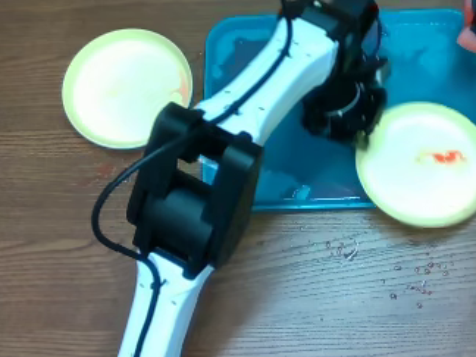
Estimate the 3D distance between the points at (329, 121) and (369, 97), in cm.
5.8
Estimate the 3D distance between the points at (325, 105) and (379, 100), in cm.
7.4
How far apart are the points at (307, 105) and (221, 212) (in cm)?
34.4
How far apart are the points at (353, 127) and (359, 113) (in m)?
0.020
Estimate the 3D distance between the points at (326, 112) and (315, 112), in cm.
4.6
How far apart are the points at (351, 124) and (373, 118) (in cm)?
2.8
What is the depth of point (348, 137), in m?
0.835
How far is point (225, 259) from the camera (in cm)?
58.3
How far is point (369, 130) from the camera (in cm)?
80.4
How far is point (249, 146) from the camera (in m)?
0.534
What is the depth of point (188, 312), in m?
0.644
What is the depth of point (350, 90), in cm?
79.2
